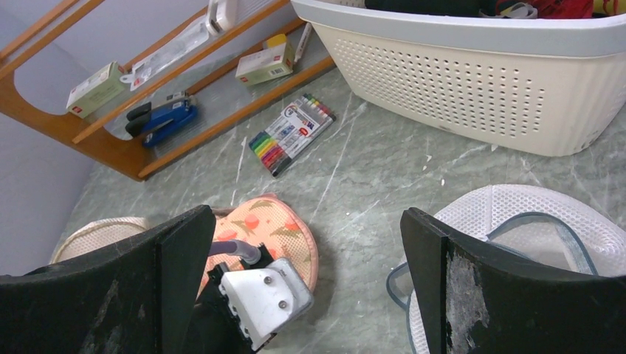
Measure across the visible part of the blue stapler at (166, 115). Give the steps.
Actual size ≈ 15.8 cm
Endpoints: (129, 134), (195, 101)
Size in pixels = √((195 - 129)² + (134 - 101)²) = 74 px
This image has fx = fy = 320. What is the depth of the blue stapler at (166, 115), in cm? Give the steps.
Distance = focal length · actual size / size in pixels = 320 · 15.8 / 74 = 68.3 cm
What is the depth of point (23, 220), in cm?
69.7
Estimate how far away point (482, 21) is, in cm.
24.2
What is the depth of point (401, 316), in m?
0.349
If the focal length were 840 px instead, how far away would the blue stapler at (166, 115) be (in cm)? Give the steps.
Distance = focal length · actual size / size in pixels = 840 · 15.8 / 74 = 179.4 cm
